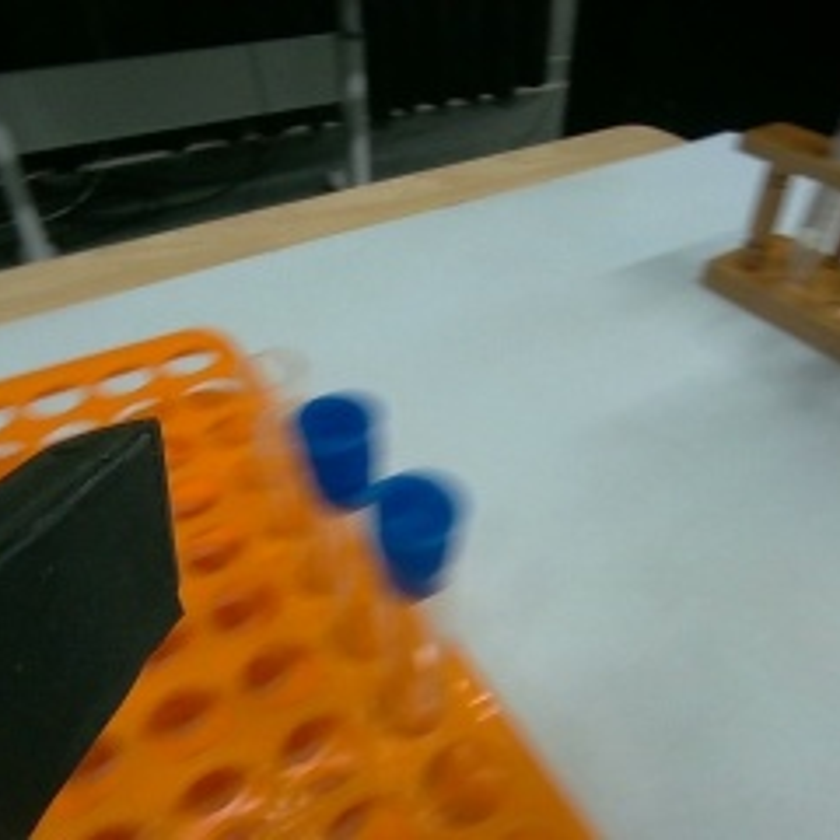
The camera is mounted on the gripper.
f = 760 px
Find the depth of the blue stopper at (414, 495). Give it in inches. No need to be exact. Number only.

5

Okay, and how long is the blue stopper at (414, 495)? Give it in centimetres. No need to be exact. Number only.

2

